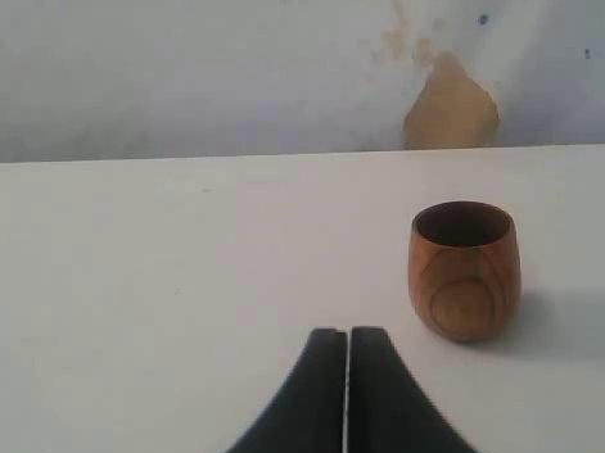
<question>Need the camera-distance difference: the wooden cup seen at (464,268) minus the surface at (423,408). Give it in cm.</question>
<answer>~29.9 centimetres</answer>
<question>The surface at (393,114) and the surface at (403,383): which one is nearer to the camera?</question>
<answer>The surface at (403,383)</answer>
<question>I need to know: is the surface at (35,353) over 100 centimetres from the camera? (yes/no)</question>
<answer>No</answer>
